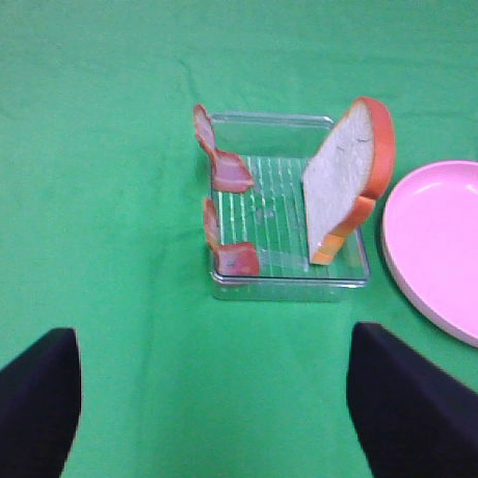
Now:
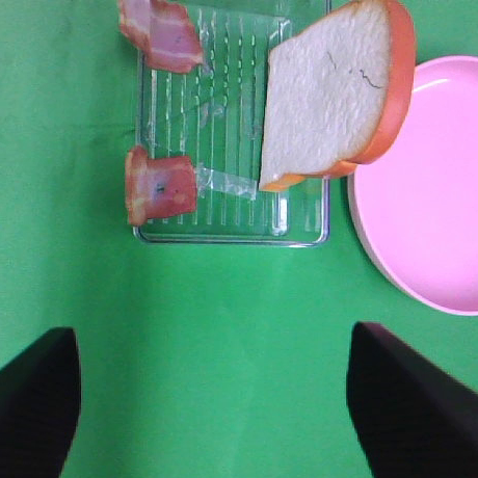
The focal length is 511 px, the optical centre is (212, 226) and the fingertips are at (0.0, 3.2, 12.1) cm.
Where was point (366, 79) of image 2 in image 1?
[361, 141]
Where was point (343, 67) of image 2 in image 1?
[347, 146]
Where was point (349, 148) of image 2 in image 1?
[361, 184]
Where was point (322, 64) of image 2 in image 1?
[335, 156]
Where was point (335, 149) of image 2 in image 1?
[353, 192]
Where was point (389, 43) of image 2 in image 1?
[369, 114]
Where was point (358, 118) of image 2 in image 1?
[362, 164]
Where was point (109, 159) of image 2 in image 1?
[190, 247]
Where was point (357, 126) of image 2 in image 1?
[363, 168]
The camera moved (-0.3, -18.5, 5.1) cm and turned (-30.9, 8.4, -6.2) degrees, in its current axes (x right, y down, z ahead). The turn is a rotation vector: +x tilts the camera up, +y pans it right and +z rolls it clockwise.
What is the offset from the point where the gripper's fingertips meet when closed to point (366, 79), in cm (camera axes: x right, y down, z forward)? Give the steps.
In image 1: (361, 141)
Lens distortion: small
With the camera's turn undone = (361, 141) rotated by (30.9, -8.4, 6.2) degrees = (338, -177)
Parallax in y = -177 - 79 = -256 px
Pixels from centre = -177 - 226 = -403 px
Depth = (focal length * move down - pixels from centre * move ahead) / parallax = (511 * (-18.5) - (-403) * 5.1) / (-256) = (-9453.5 - (-2055.3)) / (-256) = -7398.2 / (-256) = 28.9 cm
Right of the camera = (x - centre x) * depth / focal length = (366 - 212) * 28.9 / 511 = 8.7 cm
Down from the camera = (y - centre y) * depth / focal length = (79 - 226) * 28.9 / 511 = -8.3 cm
Offset = (right, down, depth) - fingertips = (8.7, -8.3, 28.9) - (0.0, 3.2, 12.1) = (8.7, -11.5, 16.8) cm
If I closed now, would that point be between the fingertips? no
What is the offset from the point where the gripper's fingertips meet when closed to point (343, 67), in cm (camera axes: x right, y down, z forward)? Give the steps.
In image 1: (347, 146)
Lens distortion: small
With the camera's turn undone = (347, 146) rotated by (30.9, -8.4, 6.2) degrees = (320, -173)
Parallax in y = -173 - 67 = -240 px
Pixels from centre = -173 - 226 = -399 px
Depth = (focal length * move down - pixels from centre * move ahead) / parallax = (511 * (-18.5) - (-399) * 5.1) / (-240) = (-9453.5 - (-2034.9)) / (-240) = -7418.6 / (-240) = 30.9 cm
Right of the camera = (x - centre x) * depth / focal length = (343 - 212) * 30.9 / 511 = 7.9 cm
Down from the camera = (y - centre y) * depth / focal length = (67 - 226) * 30.9 / 511 = -9.6 cm
Offset = (right, down, depth) - fingertips = (7.9, -9.6, 30.9) - (0.0, 3.2, 12.1) = (7.9, -12.8, 18.8) cm
If I closed now, would that point be between the fingertips? no
